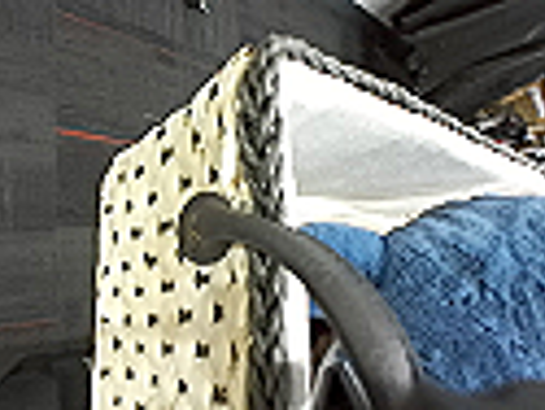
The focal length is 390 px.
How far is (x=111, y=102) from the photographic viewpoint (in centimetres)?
107.8

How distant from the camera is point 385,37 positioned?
2136 millimetres

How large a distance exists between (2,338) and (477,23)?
172.6cm

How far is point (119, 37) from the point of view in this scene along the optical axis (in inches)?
44.80

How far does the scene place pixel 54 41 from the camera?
1.002 m

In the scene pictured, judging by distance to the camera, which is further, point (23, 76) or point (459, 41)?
point (459, 41)

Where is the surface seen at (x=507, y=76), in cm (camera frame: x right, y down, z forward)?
(83.6, -45.7, 136.3)

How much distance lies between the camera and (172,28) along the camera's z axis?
128.0 centimetres

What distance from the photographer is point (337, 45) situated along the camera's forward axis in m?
2.014

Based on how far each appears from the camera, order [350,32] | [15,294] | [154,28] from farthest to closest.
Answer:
[350,32]
[154,28]
[15,294]

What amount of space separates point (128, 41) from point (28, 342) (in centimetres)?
83.5

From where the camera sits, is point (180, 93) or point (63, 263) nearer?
point (63, 263)

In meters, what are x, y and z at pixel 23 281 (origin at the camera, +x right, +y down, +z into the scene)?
(-0.529, 0.163, 0.845)

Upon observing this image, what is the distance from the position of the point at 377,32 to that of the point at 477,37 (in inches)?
32.04

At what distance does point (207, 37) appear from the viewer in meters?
1.382

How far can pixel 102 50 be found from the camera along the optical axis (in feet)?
3.581

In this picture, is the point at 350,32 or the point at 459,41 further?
the point at 350,32

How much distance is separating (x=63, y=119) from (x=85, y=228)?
0.895 feet

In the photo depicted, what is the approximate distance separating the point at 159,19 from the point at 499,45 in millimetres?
1161

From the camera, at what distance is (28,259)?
2.819ft

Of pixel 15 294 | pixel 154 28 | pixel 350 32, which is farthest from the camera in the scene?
pixel 350 32

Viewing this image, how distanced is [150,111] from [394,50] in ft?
5.095

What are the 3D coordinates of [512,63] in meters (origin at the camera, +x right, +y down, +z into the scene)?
(0.825, -0.488, 1.321)
